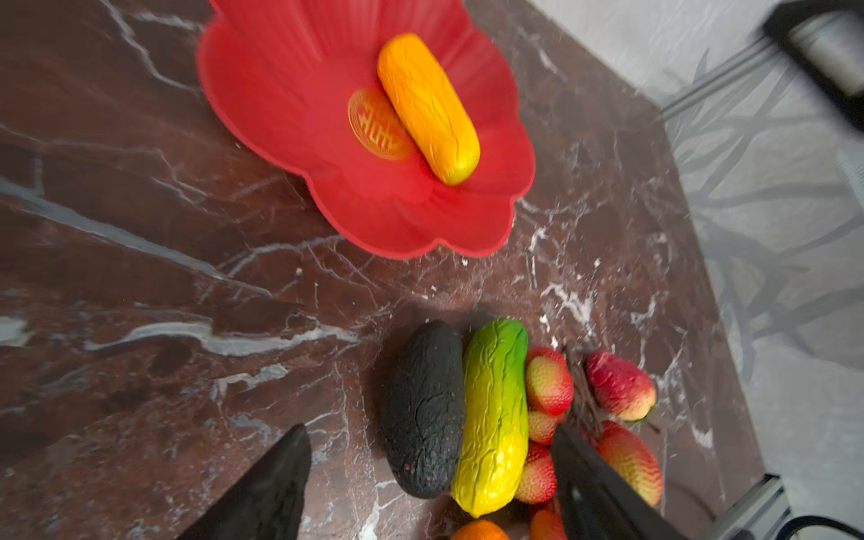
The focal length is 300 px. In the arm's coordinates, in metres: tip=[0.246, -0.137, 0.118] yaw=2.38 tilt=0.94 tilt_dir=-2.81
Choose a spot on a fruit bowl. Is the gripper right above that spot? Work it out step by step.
Fruit bowl: pixel (286, 55)
Where the gripper would land: (328, 414)
Error right in the picture: about -0.056 m
Error up in the picture: about 0.221 m
Picture right, in the arm's axes = (cos(yaw), sin(yaw)) = (cos(2.38), sin(2.38)) = (-0.724, 0.690)
Picture up, in the arm's axes = (-sin(yaw), cos(yaw)) = (-0.690, -0.724)
Move = error right * picture right + error up * picture up = -0.056 * (-0.724, 0.690) + 0.221 * (-0.690, -0.724) = (-0.112, -0.199) m
New position = tip + move = (0.246, -0.137) + (-0.112, -0.199) = (0.134, -0.336) m
Length of the move = sqrt((-0.112)^2 + (-0.199)^2) = 0.228 m
Lined up (within 0.02 m)? 0.228 >= 0.02, so no
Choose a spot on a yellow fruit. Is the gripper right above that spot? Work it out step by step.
Yellow fruit: pixel (415, 81)
Where the gripper would land: (328, 414)
Error right in the picture: about 0.032 m
Error up in the picture: about 0.224 m
Picture right, in the arm's axes = (cos(yaw), sin(yaw)) = (cos(2.38), sin(2.38)) = (-0.724, 0.690)
Picture up, in the arm's axes = (-sin(yaw), cos(yaw)) = (-0.690, -0.724)
Move = error right * picture right + error up * picture up = 0.032 * (-0.724, 0.690) + 0.224 * (-0.690, -0.724) = (-0.178, -0.140) m
New position = tip + move = (0.246, -0.137) + (-0.178, -0.140) = (0.068, -0.277) m
Length of the move = sqrt((-0.178)^2 + (-0.140)^2) = 0.226 m
Lined up (within 0.02 m)? 0.226 >= 0.02, so no
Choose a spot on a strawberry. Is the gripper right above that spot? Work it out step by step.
Strawberry: pixel (625, 392)
Where the gripper would land: (328, 414)
Error right in the picture: about 0.272 m
Error up in the picture: about 0.006 m
Picture right, in the arm's axes = (cos(yaw), sin(yaw)) = (cos(2.38), sin(2.38)) = (-0.724, 0.690)
Picture up, in the arm's axes = (-sin(yaw), cos(yaw)) = (-0.690, -0.724)
Move = error right * picture right + error up * picture up = 0.272 * (-0.724, 0.690) + 0.006 * (-0.690, -0.724) = (-0.201, 0.183) m
New position = tip + move = (0.246, -0.137) + (-0.201, 0.183) = (0.045, 0.046) m
Length of the move = sqrt((-0.201)^2 + 0.183^2) = 0.272 m
Lined up (within 0.02 m)? 0.272 >= 0.02, so no
